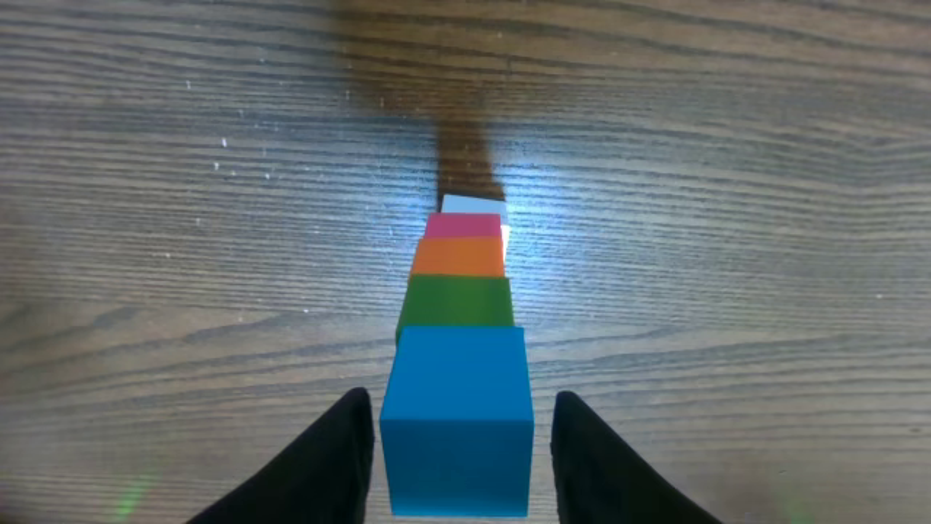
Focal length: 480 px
**State the distance between the gripper fingertips and the blue cube at 454,435. Use cm. Reply in plain English.**
I estimate 2.0 cm.

